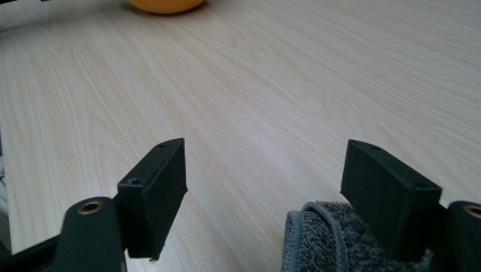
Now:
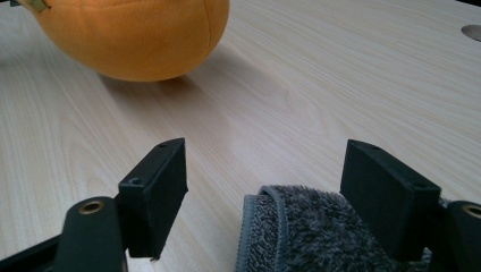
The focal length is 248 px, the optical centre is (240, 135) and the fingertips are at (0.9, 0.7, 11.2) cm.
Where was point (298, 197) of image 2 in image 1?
[351, 217]
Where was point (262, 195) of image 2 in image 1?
[309, 212]
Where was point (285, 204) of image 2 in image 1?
[340, 227]
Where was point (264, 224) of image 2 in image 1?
[314, 246]
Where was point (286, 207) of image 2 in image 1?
[342, 231]
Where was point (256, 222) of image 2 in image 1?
[306, 244]
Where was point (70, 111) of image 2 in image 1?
[92, 98]
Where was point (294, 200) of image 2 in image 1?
[348, 221]
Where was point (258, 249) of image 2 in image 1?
out of view
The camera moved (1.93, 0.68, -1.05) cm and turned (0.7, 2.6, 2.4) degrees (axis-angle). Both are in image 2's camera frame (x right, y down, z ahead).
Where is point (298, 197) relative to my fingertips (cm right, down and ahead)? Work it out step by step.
In image 1: (351, 217)
Lens distortion: small
Without the rotation = (351, 217) rotated by (-0.7, -2.6, -2.4) degrees = (341, 214)
Parallax in x = 341 - 298 = 43 px
Pixels from centre = 341 - 240 = 101 px
Depth = (focal length × move right - pixels from centre × move ahead) / parallax = (248 × 1.93 - 101 × (-1.05)) / 43 = (478.64 - (-106.05)) / 43 = 584.69 / 43 = 13.6 cm
Right of the camera = (x - centre x) × depth / focal length = (298 - 240) × 13.6 / 248 = 3.2 cm
Down from the camera = (y - centre y) × depth / focal length = (197 - 135) × 13.6 / 248 = 3.4 cm
Offset = (right, down, depth) - fingertips = (3.2, 3.4, 13.6) - (0.9, 0.7, 11.2) = (2.3, 2.7, 2.4) cm
Between the fingers? no
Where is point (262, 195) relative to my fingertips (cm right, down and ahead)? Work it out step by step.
In image 1: (309, 212)
Lens distortion: small
Without the rotation = (309, 212) rotated by (-0.7, -2.6, -2.4) degrees = (300, 212)
Parallax in x = 300 - 262 = 38 px
Pixels from centre = 300 - 240 = 60 px
Depth = (focal length × move right - pixels from centre × move ahead) / parallax = (248 × 1.93 - 60 × (-1.05)) / 38 = (478.64 - (-63)) / 38 = 541.64 / 38 = 14.3 cm
Right of the camera = (x - centre x) × depth / focal length = (262 - 240) × 14.3 / 248 = 1.3 cm
Down from the camera = (y - centre y) × depth / focal length = (195 - 135) × 14.3 / 248 = 3.5 cm
Offset = (right, down, depth) - fingertips = (1.3, 3.5, 14.3) - (0.9, 0.7, 11.2) = (0.4, 2.8, 3.1) cm
Between the fingers? no
